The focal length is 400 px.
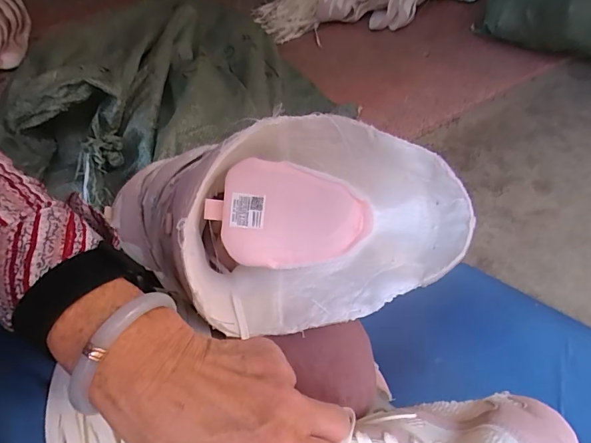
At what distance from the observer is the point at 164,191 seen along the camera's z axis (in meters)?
0.364

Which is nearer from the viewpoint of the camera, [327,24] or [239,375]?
[239,375]

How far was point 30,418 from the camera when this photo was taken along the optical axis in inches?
9.33

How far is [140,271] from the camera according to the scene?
0.771 ft

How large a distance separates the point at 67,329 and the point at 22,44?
133.4 centimetres

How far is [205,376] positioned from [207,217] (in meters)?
0.134

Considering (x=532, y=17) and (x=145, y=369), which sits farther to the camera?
(x=532, y=17)

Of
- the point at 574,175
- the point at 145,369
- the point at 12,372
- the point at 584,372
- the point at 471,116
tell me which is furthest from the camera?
the point at 471,116

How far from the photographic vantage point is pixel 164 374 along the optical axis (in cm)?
19.2

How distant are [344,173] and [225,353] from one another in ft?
0.548

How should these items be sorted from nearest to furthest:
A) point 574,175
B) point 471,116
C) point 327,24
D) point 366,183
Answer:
point 366,183 < point 574,175 < point 471,116 < point 327,24

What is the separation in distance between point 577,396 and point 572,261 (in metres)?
0.255

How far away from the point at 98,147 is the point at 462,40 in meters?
1.034

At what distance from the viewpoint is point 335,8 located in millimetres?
1095

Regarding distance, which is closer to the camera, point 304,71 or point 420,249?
point 420,249

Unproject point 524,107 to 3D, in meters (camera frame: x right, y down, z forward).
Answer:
(0.577, -0.287, 1.010)

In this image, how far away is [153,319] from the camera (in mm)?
207

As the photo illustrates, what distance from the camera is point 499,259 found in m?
0.747

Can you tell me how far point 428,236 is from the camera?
0.974 feet

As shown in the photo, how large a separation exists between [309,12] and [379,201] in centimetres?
100.6

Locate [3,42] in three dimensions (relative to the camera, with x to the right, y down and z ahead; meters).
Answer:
(-0.842, -0.515, 1.158)

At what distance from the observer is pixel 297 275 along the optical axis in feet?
1.042

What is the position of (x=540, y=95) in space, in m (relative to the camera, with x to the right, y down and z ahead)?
(0.625, -0.321, 1.022)
